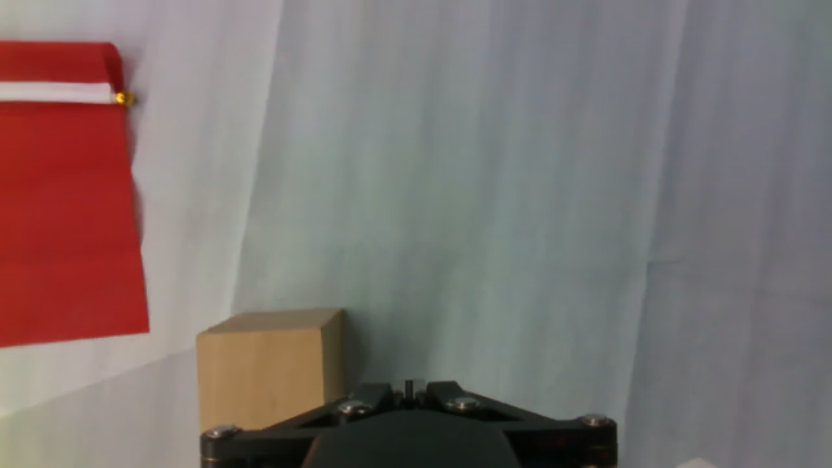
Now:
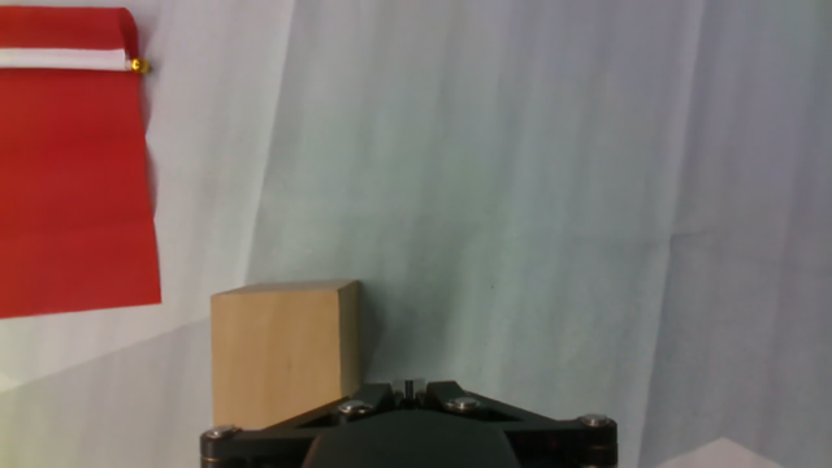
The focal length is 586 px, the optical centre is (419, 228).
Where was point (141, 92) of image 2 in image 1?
[126, 125]
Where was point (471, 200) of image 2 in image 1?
[452, 230]
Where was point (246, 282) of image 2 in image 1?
[232, 312]
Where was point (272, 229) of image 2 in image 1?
[257, 259]
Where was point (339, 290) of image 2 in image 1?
[322, 328]
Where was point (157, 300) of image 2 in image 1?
[145, 330]
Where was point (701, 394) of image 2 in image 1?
[674, 417]
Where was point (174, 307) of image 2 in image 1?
[162, 336]
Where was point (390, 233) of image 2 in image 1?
[373, 262]
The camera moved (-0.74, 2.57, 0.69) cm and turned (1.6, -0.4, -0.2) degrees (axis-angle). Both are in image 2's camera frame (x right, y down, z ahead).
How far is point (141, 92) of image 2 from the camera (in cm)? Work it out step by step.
In image 1: (126, 125)
Lens distortion: small
With the camera's turn undone = (126, 125) rotated by (-1.6, 0.4, 0.2) degrees = (133, 141)
Shift in y = 141 − 92 = 49 px
Pixels from centre = 141 − 228 = -87 px
Depth = (focal length × move down − pixels from centre × move ahead) / shift = (586 × 2.57 − (-87) × 0.69) / 49 = (1506.02 − (-60.03)) / 49 = 1566.05 / 49 = 32.0 cm
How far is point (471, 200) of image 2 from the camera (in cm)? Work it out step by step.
In image 1: (452, 230)
Lens distortion: small
With the camera's turn undone = (452, 230) rotated by (-1.6, 0.4, 0.2) degrees = (456, 246)
Shift in y = 246 − 200 = 46 px
Pixels from centre = 246 − 228 = 18 px
Depth = (focal length × move down − pixels from centre × move ahead) / shift = (586 × 2.57 − 18 × 0.69) / 46 = (1506.02 − 12.42) / 46 = 1493.6 / 46 = 32.5 cm
